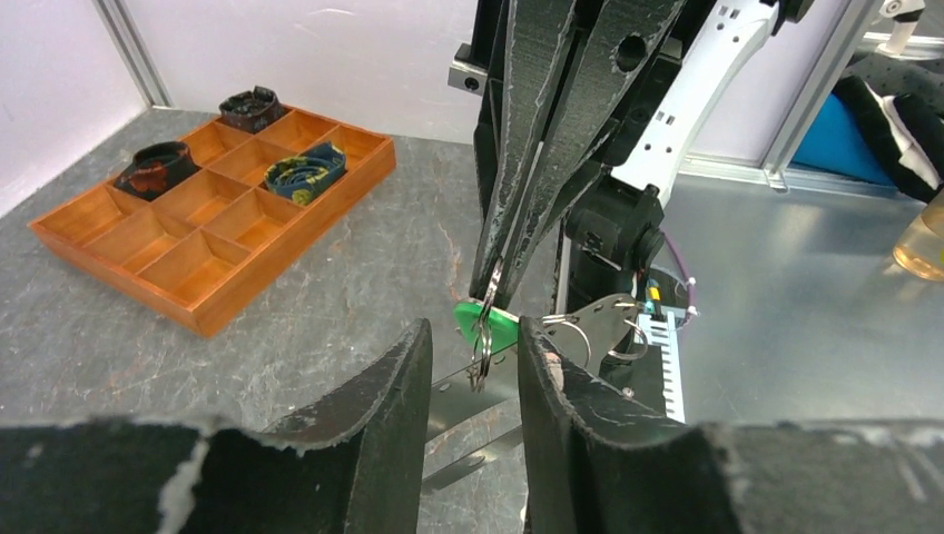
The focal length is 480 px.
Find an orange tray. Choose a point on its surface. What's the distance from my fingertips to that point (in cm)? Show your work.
Where the fingertips would meet: pixel (473, 329), depth ≈ 14.9 cm
Orange tray: pixel (192, 249), depth ≈ 53.6 cm
Forward = object depth - fingertip depth = 53.6 - 14.9 = 38.7 cm
Right of the fingertips ≈ -32.1 cm
Down from the fingertips ≈ -4.0 cm
Straight-line distance = √(forward² + right² + down²) = √(38.7² + (-32.1)² + (-4.0)²) = 50.4 cm
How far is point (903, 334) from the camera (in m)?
0.514
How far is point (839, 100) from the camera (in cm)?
64.8
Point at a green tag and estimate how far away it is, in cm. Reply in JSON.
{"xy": [502, 322], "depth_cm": 14.6}
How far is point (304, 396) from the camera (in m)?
0.450
